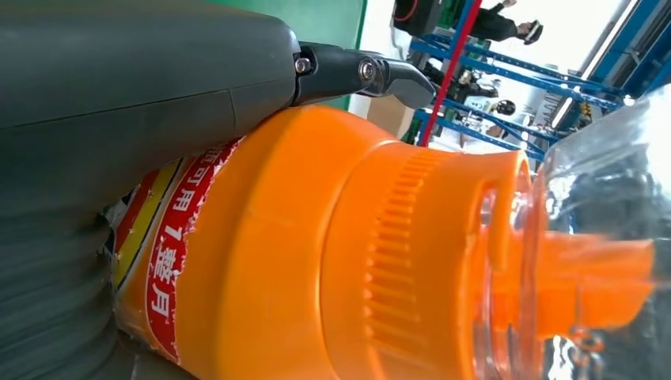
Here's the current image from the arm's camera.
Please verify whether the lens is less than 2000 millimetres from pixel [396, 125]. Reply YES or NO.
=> YES
